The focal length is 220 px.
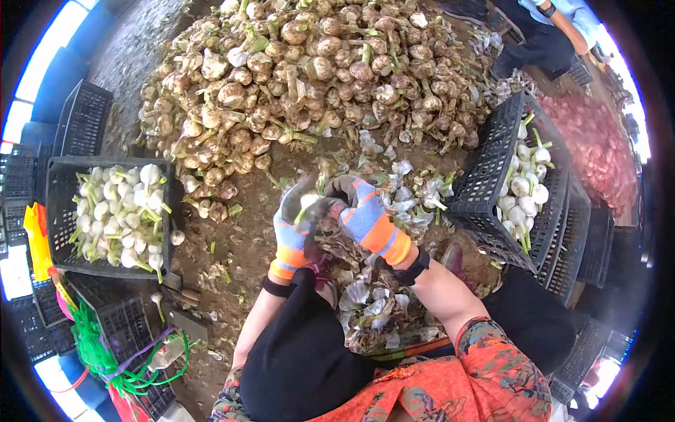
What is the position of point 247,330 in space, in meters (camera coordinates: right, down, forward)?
(-0.138, 0.210, 0.321)

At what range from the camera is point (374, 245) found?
296 millimetres

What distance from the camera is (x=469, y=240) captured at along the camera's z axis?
1.868ft

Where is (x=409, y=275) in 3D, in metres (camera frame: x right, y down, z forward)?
(0.129, 0.100, 0.307)

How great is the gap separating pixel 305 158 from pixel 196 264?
0.468 metres

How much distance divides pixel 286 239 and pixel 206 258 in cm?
38.7

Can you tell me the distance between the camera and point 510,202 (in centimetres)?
43.9

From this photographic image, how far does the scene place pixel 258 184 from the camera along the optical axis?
57.2 centimetres

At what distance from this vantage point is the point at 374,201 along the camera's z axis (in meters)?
0.295

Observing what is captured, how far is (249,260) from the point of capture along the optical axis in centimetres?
57.3

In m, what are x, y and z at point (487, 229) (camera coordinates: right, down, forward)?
(0.406, 0.049, 0.430)

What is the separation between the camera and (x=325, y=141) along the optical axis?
22.73 inches

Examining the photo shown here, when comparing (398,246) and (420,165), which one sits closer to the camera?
(398,246)

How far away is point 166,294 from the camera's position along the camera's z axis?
1.890 ft

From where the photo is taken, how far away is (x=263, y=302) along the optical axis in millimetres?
335

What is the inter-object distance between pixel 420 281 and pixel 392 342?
302 mm

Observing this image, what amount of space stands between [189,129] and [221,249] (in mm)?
343

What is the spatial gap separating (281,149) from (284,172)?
6.6cm

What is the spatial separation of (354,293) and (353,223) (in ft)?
0.945
